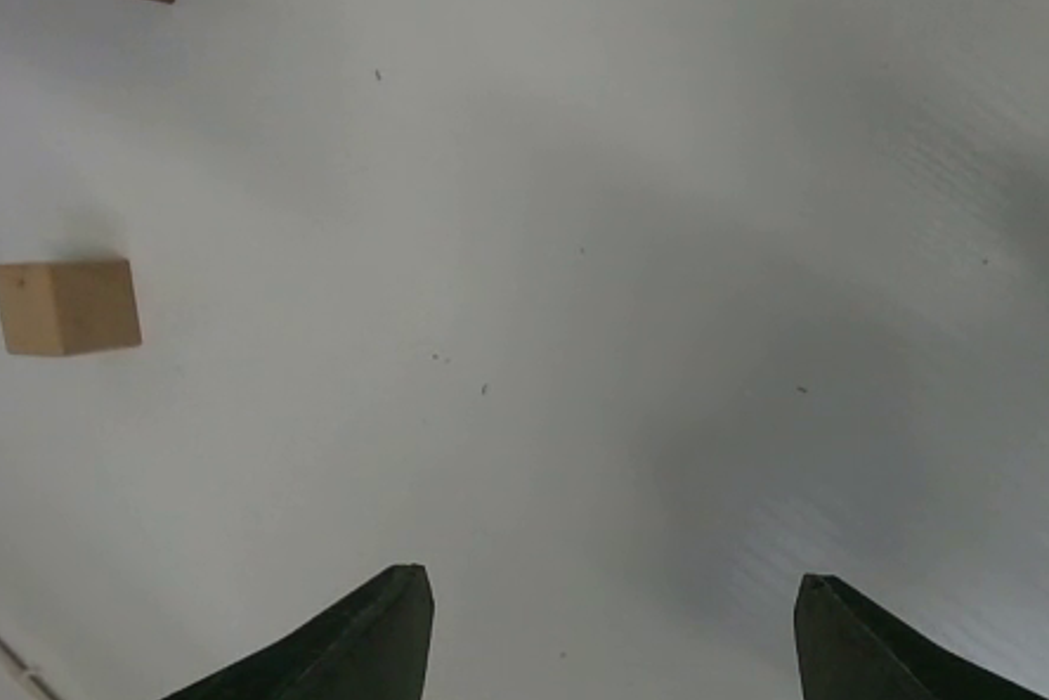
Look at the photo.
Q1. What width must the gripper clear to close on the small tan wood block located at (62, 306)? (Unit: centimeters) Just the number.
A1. 2.9

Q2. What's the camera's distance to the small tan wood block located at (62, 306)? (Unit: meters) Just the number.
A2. 0.295

